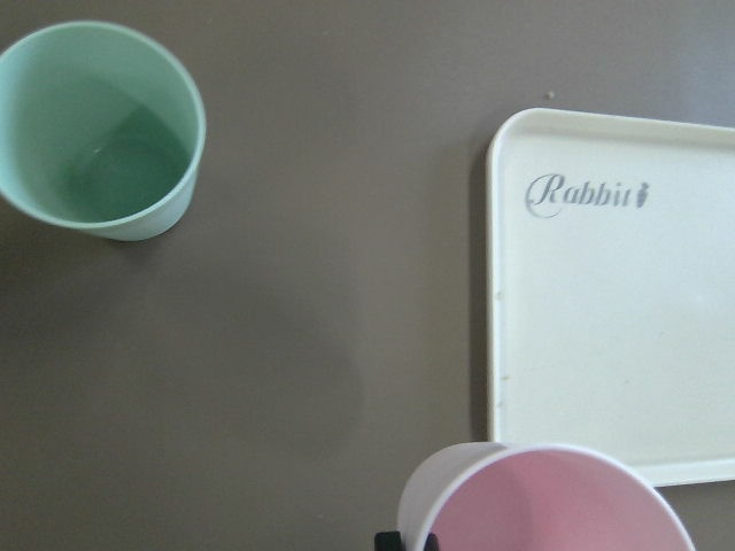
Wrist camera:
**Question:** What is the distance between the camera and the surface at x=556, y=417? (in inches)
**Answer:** ~12 in.

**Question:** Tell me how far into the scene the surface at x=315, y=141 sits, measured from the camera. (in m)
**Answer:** ~0.30 m.

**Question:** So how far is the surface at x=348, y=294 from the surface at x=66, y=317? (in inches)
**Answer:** ~5 in.

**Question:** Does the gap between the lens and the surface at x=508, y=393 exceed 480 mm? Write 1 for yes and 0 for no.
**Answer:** 0

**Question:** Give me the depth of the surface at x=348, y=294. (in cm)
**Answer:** ~29 cm.

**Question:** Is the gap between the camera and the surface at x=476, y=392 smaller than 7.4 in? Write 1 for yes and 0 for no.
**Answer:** 0

